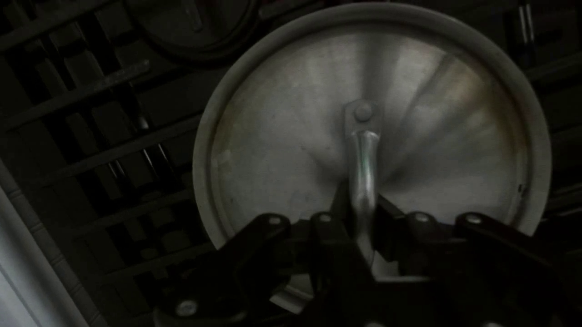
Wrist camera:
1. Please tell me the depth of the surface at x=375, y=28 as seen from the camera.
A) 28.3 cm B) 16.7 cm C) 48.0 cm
B
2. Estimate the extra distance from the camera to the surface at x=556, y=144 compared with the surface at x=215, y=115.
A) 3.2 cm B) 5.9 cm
B
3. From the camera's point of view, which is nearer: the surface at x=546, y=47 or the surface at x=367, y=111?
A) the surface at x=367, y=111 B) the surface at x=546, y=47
A
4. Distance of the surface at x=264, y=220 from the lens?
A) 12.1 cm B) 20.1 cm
A
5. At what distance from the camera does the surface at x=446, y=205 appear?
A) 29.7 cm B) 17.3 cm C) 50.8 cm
B
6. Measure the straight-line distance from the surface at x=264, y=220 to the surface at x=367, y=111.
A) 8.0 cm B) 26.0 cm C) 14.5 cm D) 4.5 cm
A
